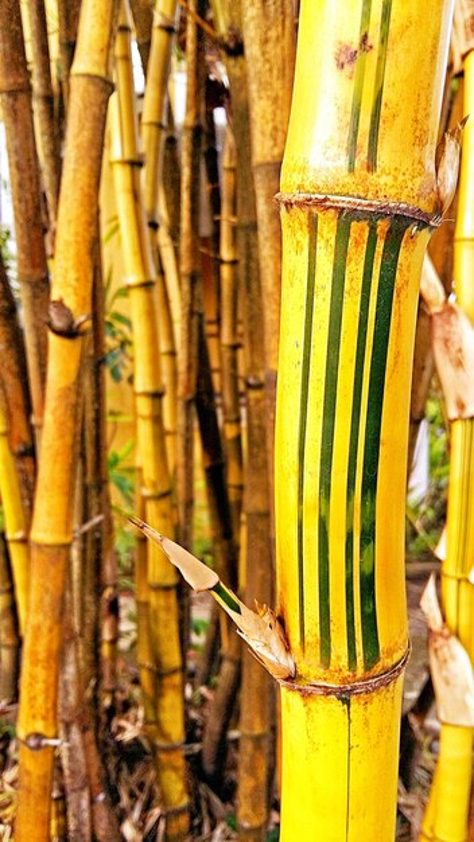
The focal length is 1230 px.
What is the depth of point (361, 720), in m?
0.82
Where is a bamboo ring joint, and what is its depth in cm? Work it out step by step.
Location: (353, 686)
Edge pixels: (282, 686), (403, 670)
Apparent span = sqrt((403 - 282)**2 + (686 - 670)**2) = 122 px
True span ~ 8.1 cm
Depth = focal length * true span / apparent span = 1230 * 8.1 / 122 = 81.7 cm
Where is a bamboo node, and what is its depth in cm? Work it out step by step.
Location: (358, 206)
Edge pixels: (275, 195), (442, 219)
Apparent span = sqrt((442 - 275)**2 + (219 - 195)**2) = 169 px
True span ~ 10.4 cm
Depth = focal length * true span / apparent span = 1230 * 10.4 / 169 = 75.7 cm
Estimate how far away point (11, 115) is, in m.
1.18
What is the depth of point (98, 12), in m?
1.03
